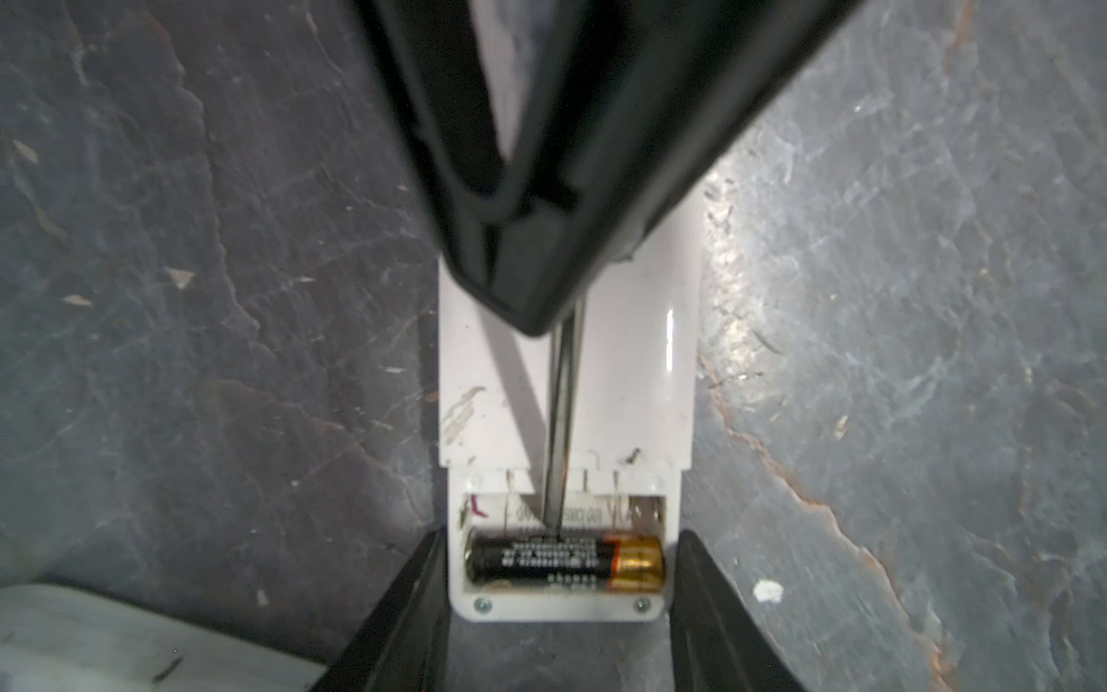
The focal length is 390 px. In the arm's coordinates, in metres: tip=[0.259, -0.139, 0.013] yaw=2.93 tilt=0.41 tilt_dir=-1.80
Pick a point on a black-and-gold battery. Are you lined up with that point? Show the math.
Black-and-gold battery: pixel (609, 563)
Where the gripper would land: (557, 558)
Gap right in the picture ~ 0.011 m
Gap up in the picture ~ 0.005 m
Picture right, in the arm's axes = (cos(yaw), sin(yaw)) = (cos(2.93), sin(2.93)) = (-0.978, 0.210)
Picture up, in the arm's axes = (-sin(yaw), cos(yaw)) = (-0.210, -0.978)
Move = gap right * picture right + gap up * picture up = 0.011 * (-0.978, 0.210) + 0.005 * (-0.210, -0.978) = (-0.012, -0.003) m
Goal = tip + move = (0.259, -0.139) + (-0.012, -0.003) = (0.247, -0.142) m
Length of the move = sqrt((-0.012)**2 + (-0.003)**2) = 0.012 m
Lined up (within 0.02 m)? 0.012 < 0.02, so yes
